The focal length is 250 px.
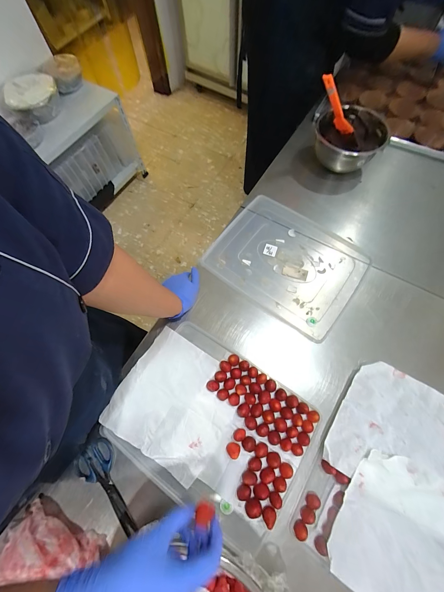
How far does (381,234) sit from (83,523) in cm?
90.0

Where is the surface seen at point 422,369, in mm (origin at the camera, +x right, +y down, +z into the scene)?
(475, 174, 585)

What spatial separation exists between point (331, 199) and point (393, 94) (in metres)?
0.531

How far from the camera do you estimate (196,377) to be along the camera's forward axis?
1.722ft

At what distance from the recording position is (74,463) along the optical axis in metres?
0.467

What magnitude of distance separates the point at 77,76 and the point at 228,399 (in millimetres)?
1600

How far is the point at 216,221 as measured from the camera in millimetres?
1573

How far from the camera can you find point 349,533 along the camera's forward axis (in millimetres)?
406

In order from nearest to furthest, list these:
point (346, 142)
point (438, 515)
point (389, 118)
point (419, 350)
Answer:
point (438, 515) < point (419, 350) < point (346, 142) < point (389, 118)

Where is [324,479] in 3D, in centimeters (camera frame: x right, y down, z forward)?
(19.2, 34.3, 46.2)

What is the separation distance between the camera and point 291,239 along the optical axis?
0.652 m

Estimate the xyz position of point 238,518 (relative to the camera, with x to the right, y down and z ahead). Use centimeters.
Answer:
(3.0, 40.5, 44.8)

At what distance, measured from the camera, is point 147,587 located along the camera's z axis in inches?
10.18

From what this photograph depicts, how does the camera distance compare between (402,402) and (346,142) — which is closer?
(402,402)

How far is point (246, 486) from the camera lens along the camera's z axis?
0.440 meters

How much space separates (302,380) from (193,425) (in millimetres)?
244

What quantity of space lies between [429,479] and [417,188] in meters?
0.717

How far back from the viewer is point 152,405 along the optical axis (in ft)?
1.663

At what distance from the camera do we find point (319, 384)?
0.522 metres

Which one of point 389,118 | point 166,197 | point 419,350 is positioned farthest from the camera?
point 166,197

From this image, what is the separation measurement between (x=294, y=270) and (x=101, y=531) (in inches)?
25.56

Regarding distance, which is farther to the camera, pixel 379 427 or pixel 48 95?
pixel 48 95

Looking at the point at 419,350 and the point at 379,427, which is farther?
the point at 419,350
